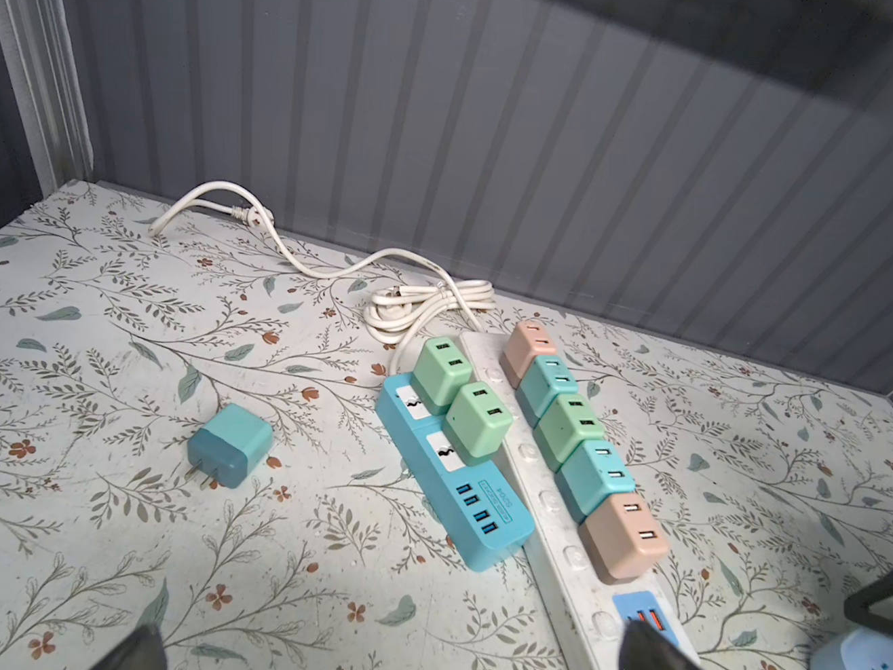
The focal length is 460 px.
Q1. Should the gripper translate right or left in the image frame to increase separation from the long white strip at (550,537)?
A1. Left

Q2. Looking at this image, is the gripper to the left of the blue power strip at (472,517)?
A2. Yes

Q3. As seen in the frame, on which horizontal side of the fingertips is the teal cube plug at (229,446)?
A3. Left

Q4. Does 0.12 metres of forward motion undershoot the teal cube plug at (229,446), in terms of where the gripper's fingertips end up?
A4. Yes

